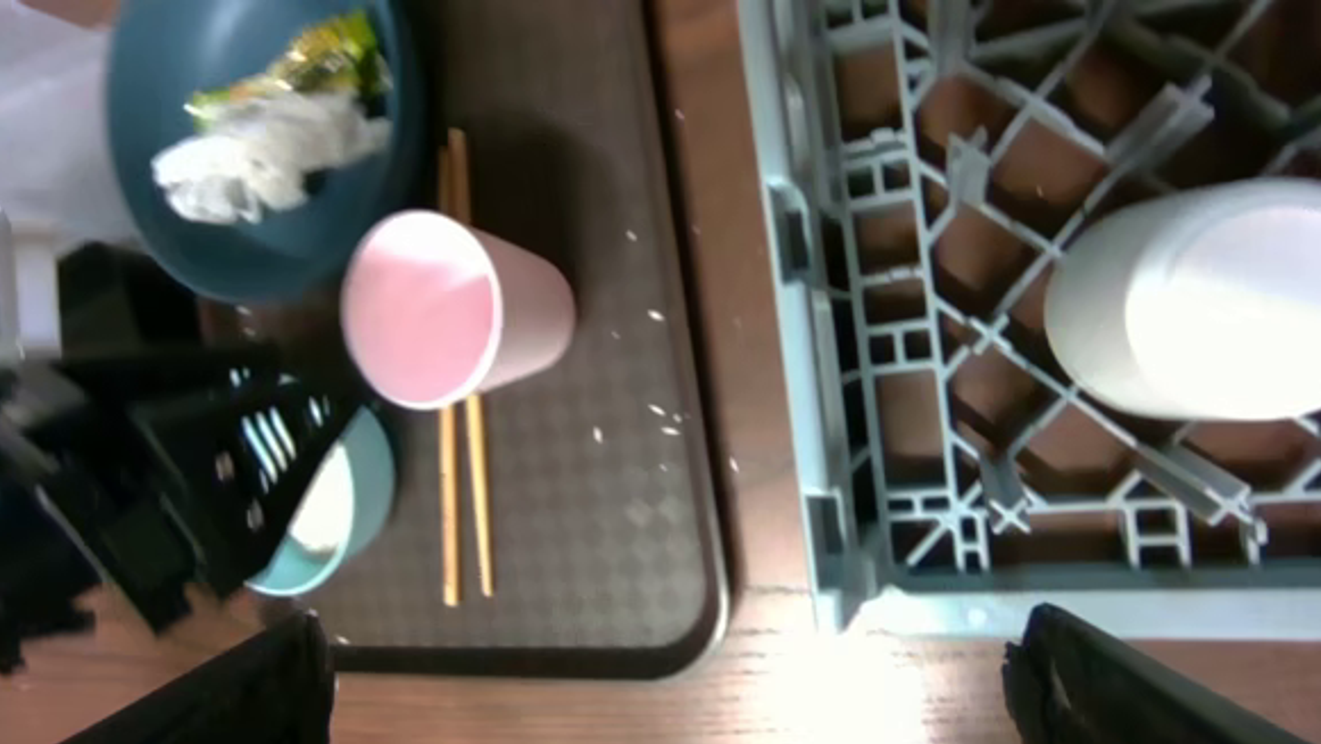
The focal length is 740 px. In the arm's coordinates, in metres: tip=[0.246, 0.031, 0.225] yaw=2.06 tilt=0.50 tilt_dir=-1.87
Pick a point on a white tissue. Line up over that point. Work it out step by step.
White tissue: at (228, 171)
Where the gripper would land: (828, 485)
Error right in the image ≈ -0.323 m
Error up in the image ≈ 0.132 m
Image right, in the arm's axes = (cos(yaw), sin(yaw)) = (cos(2.06), sin(2.06)) = (-0.470, 0.883)
Image up, in the arm's axes = (-sin(yaw), cos(yaw)) = (-0.883, -0.470)
Move = error right · image right + error up · image up = -0.323 · (-0.470, 0.883) + 0.132 · (-0.883, -0.470) = (0.035, -0.347) m
Goal = tip + move = (0.246, 0.031) + (0.035, -0.347) = (0.281, -0.316) m
Distance to move = √(0.035² + (-0.347)²) = 0.349 m
Lined up before the move (within 0.02 m)? 0.349 ≥ 0.02, so no
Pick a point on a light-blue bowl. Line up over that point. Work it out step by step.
Light-blue bowl: at (298, 569)
Where the gripper would land: (828, 485)
Error right in the image ≈ -0.299 m
Error up in the image ≈ -0.083 m
Image right, in the arm's axes = (cos(yaw), sin(yaw)) = (cos(2.06), sin(2.06)) = (-0.470, 0.883)
Image up, in the arm's axes = (-sin(yaw), cos(yaw)) = (-0.883, -0.470)
Move = error right · image right + error up · image up = -0.299 · (-0.470, 0.883) + (-0.083) · (-0.883, -0.470) = (0.214, -0.225) m
Goal = tip + move = (0.246, 0.031) + (0.214, -0.225) = (0.460, -0.194) m
Distance to move = √(0.214² + (-0.225)²) = 0.311 m
Lined up before the move (within 0.02 m)? 0.311 ≥ 0.02, so no
